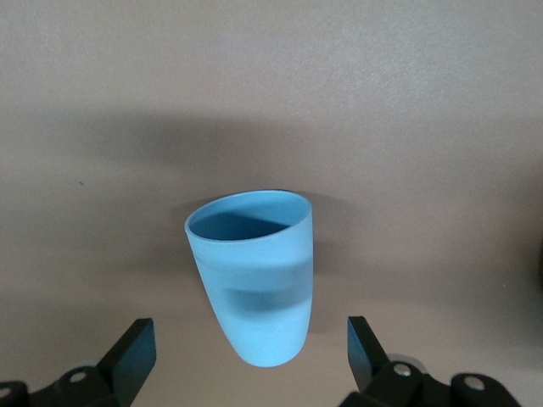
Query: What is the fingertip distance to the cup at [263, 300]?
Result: Around 0.037 meters to the cup at [263, 300].
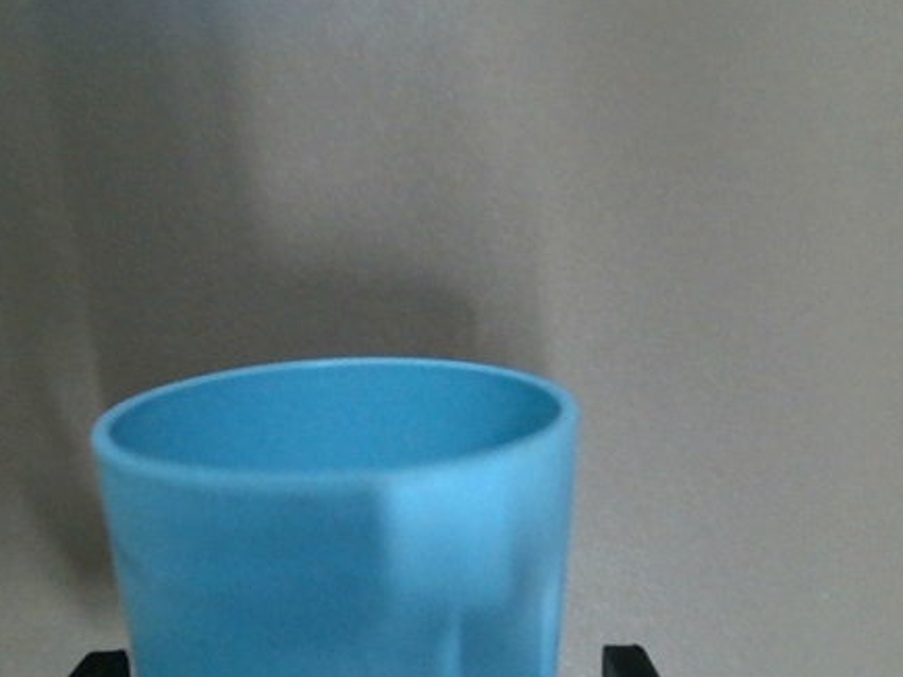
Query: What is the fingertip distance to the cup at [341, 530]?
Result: Around 0.067 meters to the cup at [341, 530].
